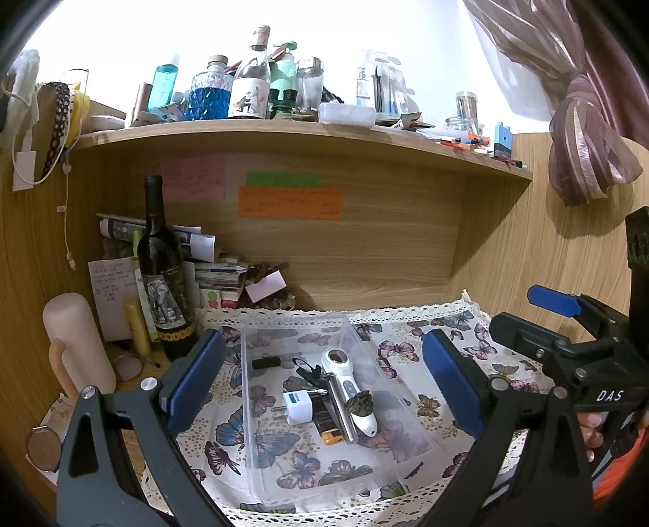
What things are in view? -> A dark wine bottle, a pink mug or jug, papers, a clear plastic tray of small items, a patterned cloth, a shelf of bottles, a tied curtain and black and blue grippers.
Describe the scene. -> Two black grippers with blue pads reach toward a wooden corner desk covered by a lace-edged butterfly cloth. A clear plastic tray on the cloth holds small items, including a white device and a white plug. Bottles and jars line the curved shelf above, and a shiny mauve curtain is tied at the right.
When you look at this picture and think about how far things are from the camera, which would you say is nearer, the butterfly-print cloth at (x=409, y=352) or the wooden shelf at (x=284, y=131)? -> wooden shelf
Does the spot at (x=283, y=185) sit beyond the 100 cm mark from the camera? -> no
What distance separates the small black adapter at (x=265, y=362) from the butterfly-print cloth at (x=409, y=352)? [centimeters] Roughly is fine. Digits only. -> 25
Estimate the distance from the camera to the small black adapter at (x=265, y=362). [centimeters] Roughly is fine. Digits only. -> 35
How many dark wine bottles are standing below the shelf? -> One.
